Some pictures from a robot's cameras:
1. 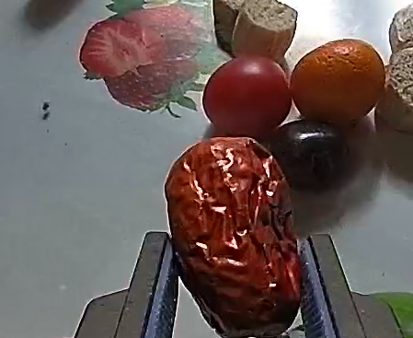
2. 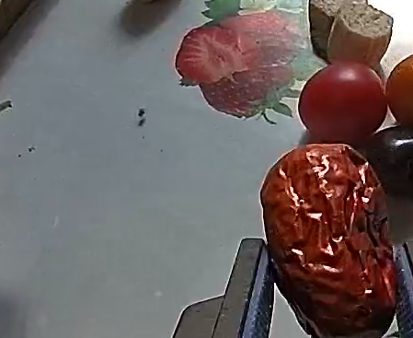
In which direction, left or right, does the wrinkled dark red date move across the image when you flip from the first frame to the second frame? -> right
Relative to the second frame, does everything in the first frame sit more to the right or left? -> left
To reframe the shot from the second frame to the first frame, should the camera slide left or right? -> right
